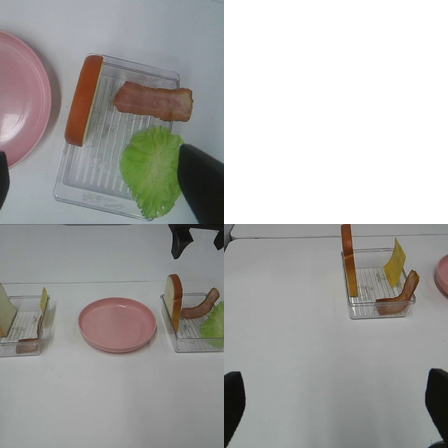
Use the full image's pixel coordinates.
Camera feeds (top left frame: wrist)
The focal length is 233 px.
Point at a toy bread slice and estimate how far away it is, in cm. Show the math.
Pixel: (83, 100)
Edges: (72, 144), (94, 55)
Span in the image = sqrt((94 - 72)**2 + (144 - 55)**2) = 92 px
True span ~ 9.4 cm
Distance from the camera = focal length * true span / span in the image = 233 * 9.4 / 92 = 23.8 cm
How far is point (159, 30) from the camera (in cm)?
37.3
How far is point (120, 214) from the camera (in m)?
0.345
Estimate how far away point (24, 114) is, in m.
0.344
